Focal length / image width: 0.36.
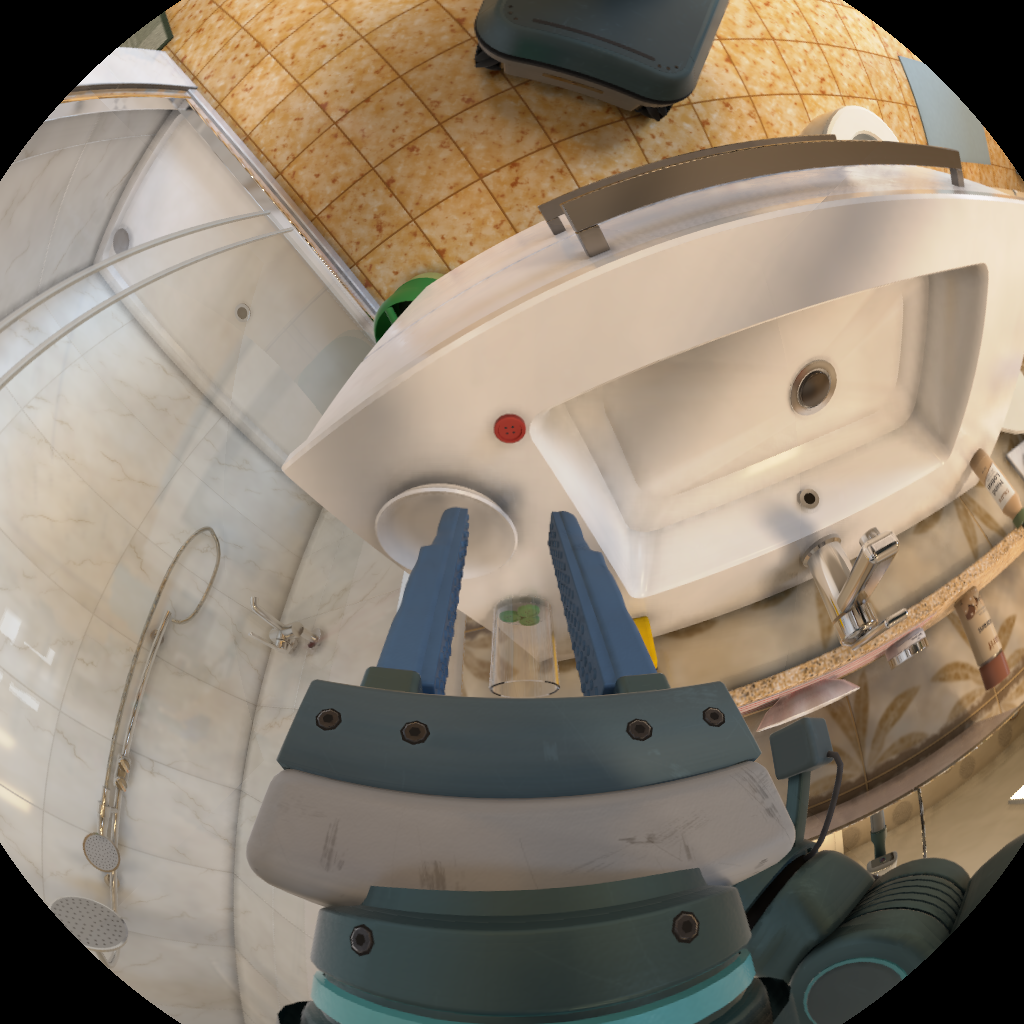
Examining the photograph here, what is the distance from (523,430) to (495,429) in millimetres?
16

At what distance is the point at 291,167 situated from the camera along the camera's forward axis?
551 mm

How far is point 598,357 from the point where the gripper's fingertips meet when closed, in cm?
10.0

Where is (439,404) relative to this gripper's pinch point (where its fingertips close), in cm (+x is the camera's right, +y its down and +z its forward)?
(-4.0, -6.7, 3.2)

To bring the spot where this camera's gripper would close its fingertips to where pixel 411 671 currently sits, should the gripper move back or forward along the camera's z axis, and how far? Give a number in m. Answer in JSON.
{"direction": "back", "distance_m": 0.097}

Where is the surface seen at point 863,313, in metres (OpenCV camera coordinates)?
(0.335, -0.189, 0.196)

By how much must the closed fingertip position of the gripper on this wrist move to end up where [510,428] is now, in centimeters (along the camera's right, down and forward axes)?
(0.1, -5.5, 4.1)

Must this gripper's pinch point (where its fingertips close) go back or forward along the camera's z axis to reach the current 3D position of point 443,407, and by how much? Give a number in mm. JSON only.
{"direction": "forward", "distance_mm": 33}

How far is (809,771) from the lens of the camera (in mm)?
95

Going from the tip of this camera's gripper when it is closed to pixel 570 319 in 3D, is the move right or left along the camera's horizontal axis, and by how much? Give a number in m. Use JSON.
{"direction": "right", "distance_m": 0.030}

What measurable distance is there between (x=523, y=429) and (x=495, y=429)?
0.053 ft

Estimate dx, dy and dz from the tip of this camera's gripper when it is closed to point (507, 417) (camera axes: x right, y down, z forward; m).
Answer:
(-0.001, -0.060, 0.035)

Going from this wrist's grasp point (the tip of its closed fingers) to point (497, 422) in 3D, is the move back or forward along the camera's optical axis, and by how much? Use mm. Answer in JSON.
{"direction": "forward", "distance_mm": 37}

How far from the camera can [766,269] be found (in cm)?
13.0

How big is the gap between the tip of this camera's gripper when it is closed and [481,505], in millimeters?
84

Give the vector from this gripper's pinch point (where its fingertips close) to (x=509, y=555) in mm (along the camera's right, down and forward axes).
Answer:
(0, 26, 105)

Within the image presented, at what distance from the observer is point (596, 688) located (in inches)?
3.08

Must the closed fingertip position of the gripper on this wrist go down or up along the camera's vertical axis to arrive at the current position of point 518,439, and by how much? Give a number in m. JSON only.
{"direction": "up", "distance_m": 0.049}

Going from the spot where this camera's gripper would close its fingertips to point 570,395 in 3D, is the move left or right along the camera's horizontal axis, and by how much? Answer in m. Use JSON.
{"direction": "right", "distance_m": 0.034}

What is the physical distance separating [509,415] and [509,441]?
0.02 m
